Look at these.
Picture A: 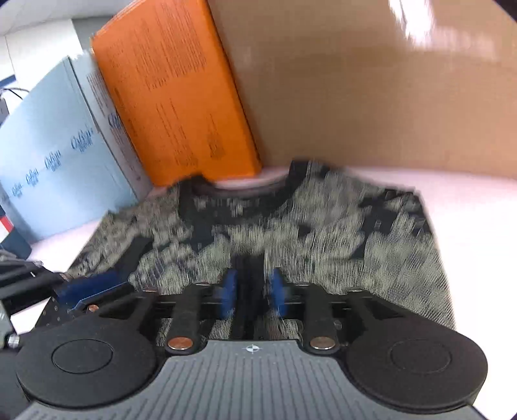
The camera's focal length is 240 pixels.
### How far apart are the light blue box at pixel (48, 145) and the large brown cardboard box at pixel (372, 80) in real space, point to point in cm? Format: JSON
{"estimate_cm": 46.3}

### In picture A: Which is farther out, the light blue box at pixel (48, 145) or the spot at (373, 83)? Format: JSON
{"estimate": "light blue box at pixel (48, 145)"}

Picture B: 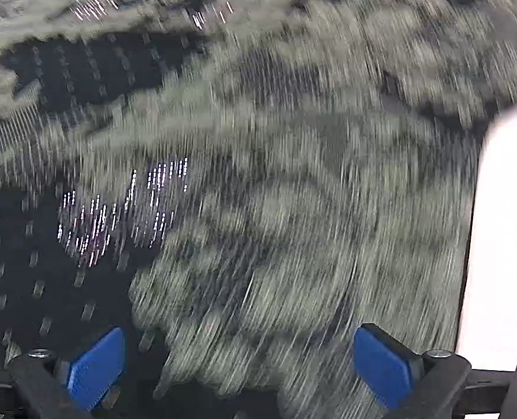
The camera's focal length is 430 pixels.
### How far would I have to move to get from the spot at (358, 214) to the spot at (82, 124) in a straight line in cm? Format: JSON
{"estimate_cm": 17.9}

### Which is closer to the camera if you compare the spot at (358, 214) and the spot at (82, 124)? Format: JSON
{"estimate": "spot at (358, 214)"}

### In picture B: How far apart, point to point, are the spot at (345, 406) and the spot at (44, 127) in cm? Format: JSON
{"estimate_cm": 24.8}

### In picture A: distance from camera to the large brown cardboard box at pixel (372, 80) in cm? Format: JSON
{"estimate_cm": 19.9}

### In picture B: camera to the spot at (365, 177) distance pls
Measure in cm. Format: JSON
{"estimate_cm": 21.2}

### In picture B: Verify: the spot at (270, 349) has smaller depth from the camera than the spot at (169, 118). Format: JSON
{"estimate": true}

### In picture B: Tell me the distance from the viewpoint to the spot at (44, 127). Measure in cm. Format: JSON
{"estimate_cm": 27.0}

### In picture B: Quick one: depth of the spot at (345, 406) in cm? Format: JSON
{"estimate_cm": 15.6}

